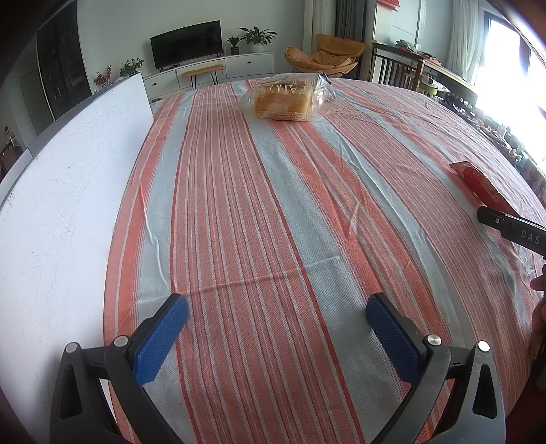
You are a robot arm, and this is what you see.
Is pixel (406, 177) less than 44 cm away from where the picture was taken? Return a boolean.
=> true
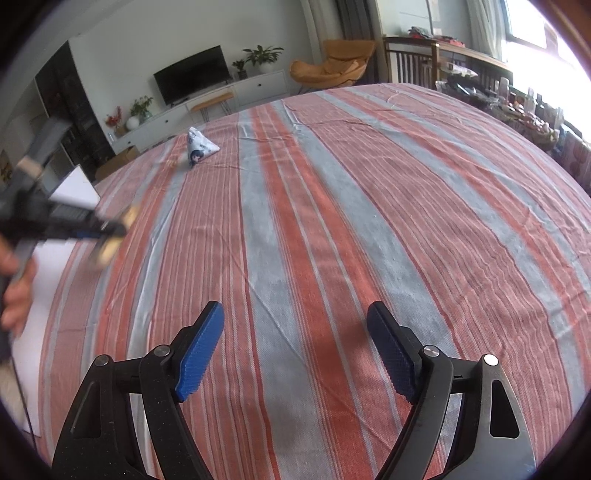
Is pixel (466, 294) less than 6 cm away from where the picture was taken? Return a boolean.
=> false
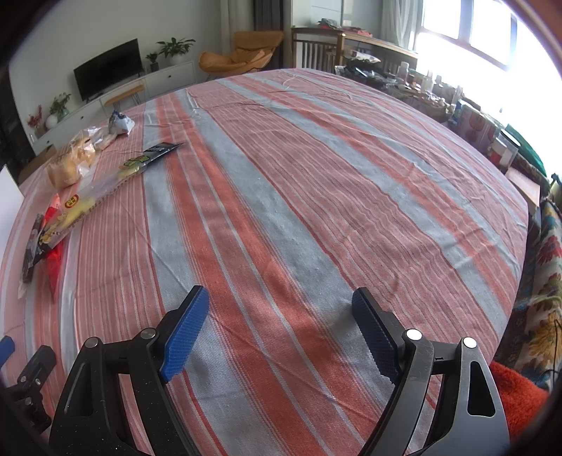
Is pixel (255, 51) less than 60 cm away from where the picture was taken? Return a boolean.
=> false
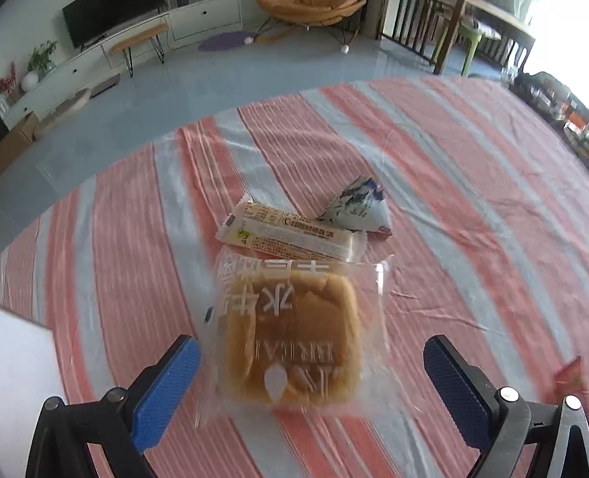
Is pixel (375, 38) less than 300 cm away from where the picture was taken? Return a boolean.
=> true
